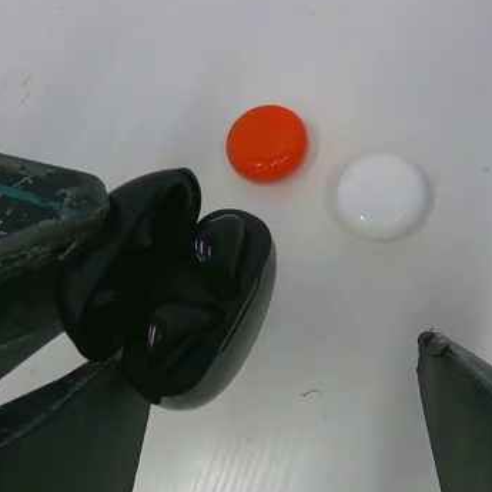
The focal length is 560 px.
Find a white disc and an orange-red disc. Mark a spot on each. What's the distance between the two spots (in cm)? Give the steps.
White disc: pixel (382, 191), depth: about 30.0 cm
Orange-red disc: pixel (268, 139), depth: about 32.4 cm
Difference across the image: about 7.1 cm
Depth difference = 32.4 - 30.0 = 2.4 cm
Distance = sqrt(difference across the image^2 + depth difference^2) = sqrt(7.1^2 + 2.4^2) = 7.5 cm
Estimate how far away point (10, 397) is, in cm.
32.3
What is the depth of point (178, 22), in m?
0.390
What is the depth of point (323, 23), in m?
0.364
